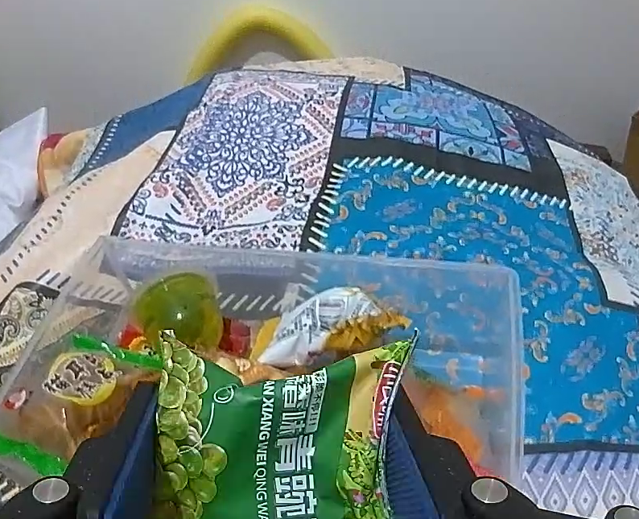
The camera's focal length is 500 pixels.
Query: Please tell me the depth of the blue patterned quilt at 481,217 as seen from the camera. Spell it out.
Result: forty centimetres
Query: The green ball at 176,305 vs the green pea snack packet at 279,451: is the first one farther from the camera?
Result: yes
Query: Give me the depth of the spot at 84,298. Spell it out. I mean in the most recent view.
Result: thirty-seven centimetres
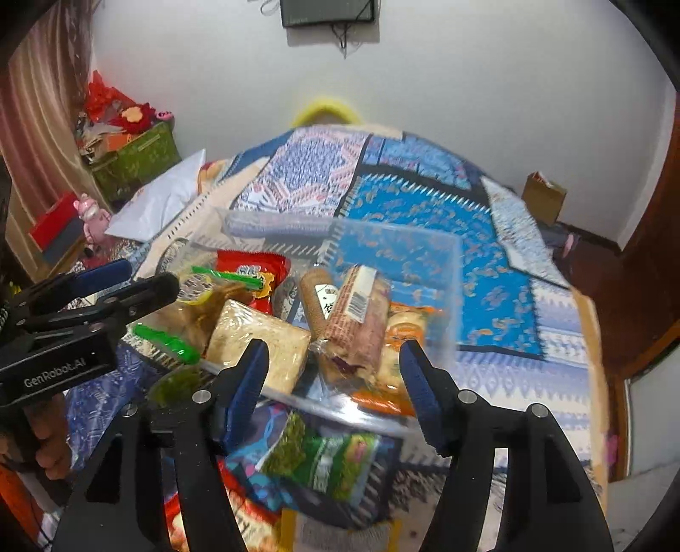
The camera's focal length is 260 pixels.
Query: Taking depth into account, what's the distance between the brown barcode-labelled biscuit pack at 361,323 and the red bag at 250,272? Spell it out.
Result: thirteen centimetres
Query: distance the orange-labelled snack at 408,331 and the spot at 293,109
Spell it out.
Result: one hundred twenty-eight centimetres
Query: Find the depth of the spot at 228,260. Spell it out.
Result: twenty-six centimetres
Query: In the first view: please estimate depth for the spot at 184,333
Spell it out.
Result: twenty-six centimetres
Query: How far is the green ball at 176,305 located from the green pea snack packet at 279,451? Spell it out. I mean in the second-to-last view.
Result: eighteen centimetres
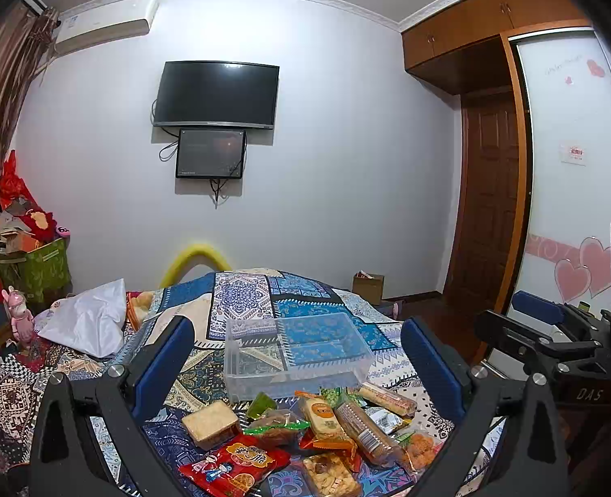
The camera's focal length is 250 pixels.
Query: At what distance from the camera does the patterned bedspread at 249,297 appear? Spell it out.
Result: sixty-eight centimetres
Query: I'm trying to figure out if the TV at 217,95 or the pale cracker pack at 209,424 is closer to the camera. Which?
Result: the pale cracker pack
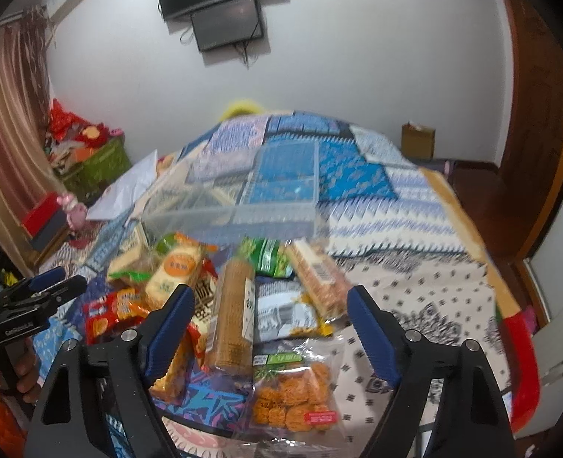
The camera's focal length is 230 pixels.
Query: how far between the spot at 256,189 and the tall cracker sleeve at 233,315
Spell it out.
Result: twenty-seven centimetres
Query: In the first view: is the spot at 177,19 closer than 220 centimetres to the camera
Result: yes
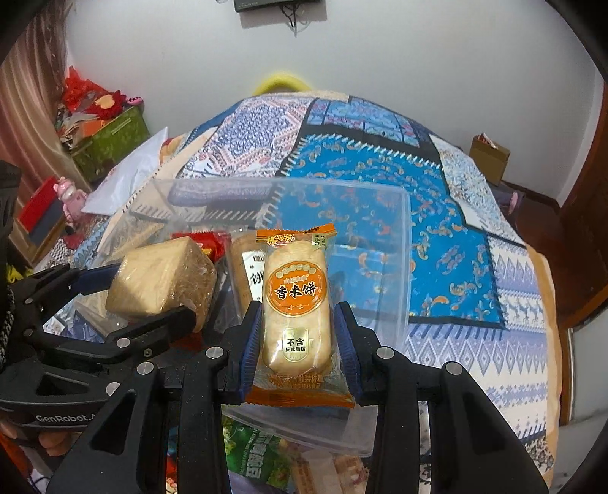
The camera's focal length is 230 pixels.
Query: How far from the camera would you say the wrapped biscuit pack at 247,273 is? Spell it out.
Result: seventeen centimetres
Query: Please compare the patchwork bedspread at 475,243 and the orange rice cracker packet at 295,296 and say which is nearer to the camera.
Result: the orange rice cracker packet
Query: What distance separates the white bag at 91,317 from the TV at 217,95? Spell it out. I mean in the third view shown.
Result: one hundred twenty-eight centimetres
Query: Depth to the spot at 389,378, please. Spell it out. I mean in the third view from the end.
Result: forty-two centimetres
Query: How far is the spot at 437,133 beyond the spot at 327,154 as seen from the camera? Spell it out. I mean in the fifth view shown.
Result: seventy centimetres
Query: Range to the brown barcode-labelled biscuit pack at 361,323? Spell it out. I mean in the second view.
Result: eighteen centimetres
